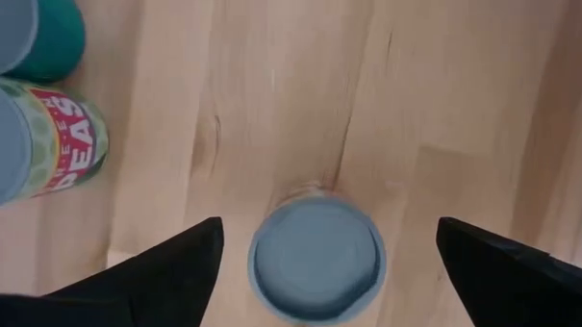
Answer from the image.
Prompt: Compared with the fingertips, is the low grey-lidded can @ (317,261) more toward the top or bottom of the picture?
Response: The low grey-lidded can @ (317,261) is closer to the bottom edge than the fingertips.

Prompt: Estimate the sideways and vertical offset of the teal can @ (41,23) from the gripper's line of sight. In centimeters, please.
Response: Just 14.4 cm to the left and 7.2 cm up.

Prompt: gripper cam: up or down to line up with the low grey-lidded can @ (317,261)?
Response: Down, in the image.

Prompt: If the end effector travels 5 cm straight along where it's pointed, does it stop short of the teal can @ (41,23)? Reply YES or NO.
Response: YES

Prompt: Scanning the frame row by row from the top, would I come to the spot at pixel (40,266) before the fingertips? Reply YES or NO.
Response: NO.

